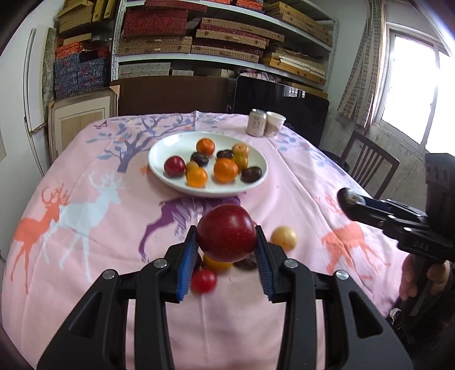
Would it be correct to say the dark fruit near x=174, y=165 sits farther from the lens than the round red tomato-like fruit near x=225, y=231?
yes
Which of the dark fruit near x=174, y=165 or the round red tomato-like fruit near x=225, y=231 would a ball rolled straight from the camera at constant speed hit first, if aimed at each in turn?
the round red tomato-like fruit
